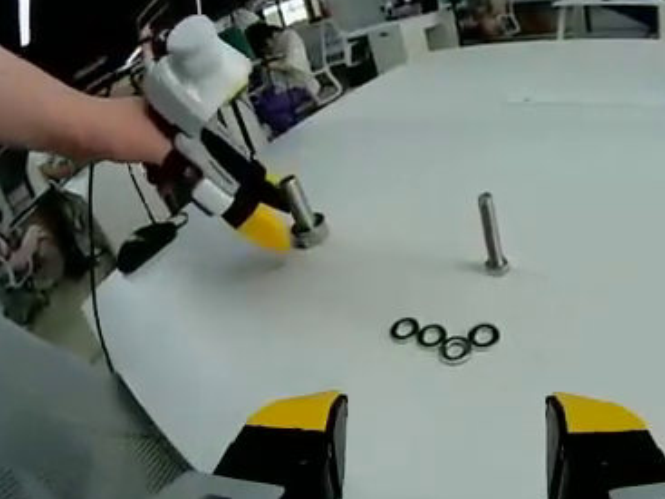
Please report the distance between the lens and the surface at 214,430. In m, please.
0.236 metres.

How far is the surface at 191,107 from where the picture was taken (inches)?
10.4 inches.

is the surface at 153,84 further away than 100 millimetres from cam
Yes.

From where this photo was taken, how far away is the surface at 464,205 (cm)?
33.0 centimetres.

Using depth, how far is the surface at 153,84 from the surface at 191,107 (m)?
0.040 metres.

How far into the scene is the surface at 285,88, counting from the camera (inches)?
94.9 inches.

